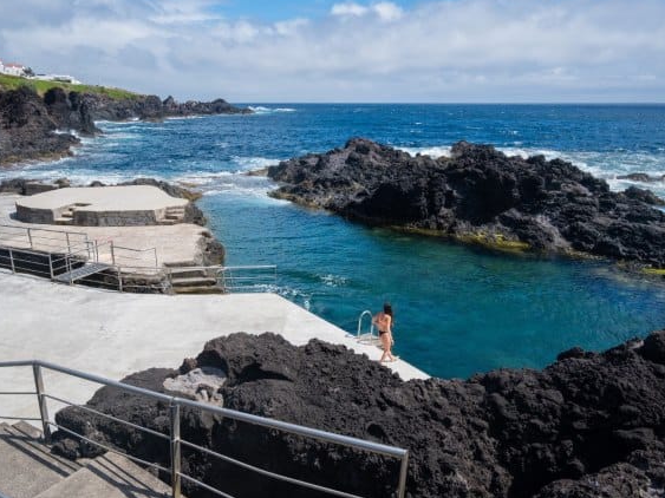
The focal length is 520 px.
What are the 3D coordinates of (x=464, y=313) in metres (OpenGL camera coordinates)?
(4.53, -2.22, -17.96)

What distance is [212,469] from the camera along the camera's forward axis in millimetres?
5079

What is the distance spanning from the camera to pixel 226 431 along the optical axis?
16.9 ft

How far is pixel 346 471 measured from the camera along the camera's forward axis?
458 centimetres

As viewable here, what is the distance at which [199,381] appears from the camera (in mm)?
6956

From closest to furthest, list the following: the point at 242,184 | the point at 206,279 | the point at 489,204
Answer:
the point at 206,279, the point at 489,204, the point at 242,184

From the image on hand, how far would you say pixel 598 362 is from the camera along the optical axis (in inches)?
219

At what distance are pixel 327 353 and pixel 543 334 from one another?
38.7ft

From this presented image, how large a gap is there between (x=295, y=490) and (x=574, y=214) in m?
27.5

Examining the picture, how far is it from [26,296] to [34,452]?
8219mm

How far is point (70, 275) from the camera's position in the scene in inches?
535

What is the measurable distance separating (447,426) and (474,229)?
24713mm

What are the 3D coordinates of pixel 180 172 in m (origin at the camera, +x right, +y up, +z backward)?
(-14.02, 7.00, -46.76)

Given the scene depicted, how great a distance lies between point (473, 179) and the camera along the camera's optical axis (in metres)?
30.1

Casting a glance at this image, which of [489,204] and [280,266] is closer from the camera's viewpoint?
[280,266]

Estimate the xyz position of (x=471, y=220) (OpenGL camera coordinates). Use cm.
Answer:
(782, 162, -2948)

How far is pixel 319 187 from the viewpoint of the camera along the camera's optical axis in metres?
37.8

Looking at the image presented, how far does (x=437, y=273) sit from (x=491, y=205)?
932 centimetres

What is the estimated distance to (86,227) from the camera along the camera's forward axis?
67.2 feet

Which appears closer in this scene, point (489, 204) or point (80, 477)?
point (80, 477)

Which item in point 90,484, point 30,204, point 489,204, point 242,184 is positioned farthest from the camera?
point 242,184

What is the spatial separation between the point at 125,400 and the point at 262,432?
2.08m

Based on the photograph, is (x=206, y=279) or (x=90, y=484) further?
(x=206, y=279)
